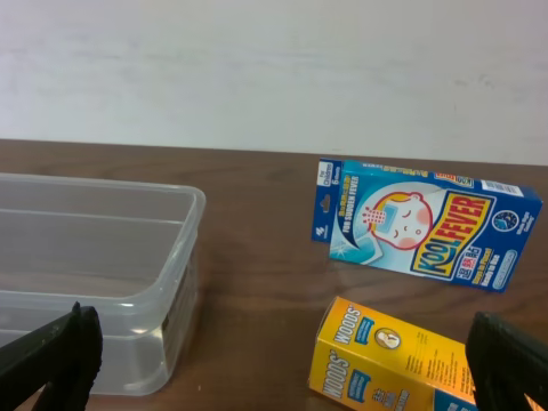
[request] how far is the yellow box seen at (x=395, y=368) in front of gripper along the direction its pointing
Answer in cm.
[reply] 8.3
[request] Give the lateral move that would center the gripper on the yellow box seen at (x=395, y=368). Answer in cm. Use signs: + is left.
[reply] -6.5
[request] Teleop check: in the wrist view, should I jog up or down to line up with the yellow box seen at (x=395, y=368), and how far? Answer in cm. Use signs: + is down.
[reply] 10.4
